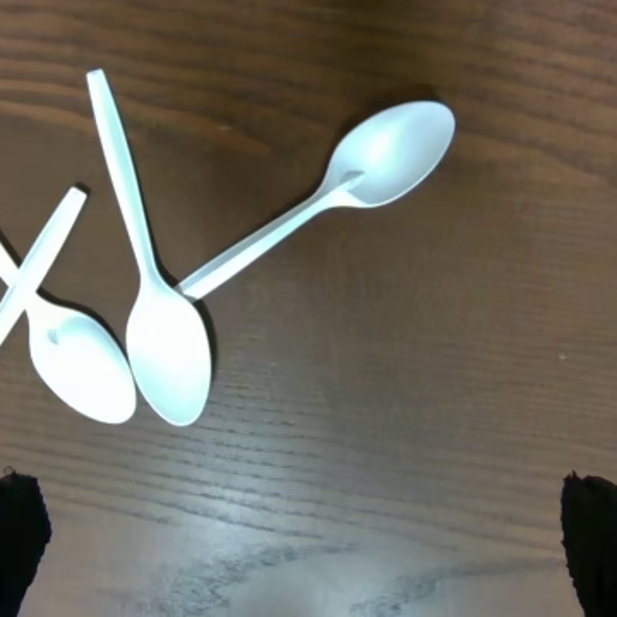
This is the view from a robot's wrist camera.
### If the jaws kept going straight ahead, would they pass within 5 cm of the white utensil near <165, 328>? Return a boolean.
False

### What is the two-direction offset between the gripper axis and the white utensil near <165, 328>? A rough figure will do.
Left 6 cm, down 5 cm.

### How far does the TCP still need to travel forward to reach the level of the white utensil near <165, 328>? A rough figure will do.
Around 16 cm.

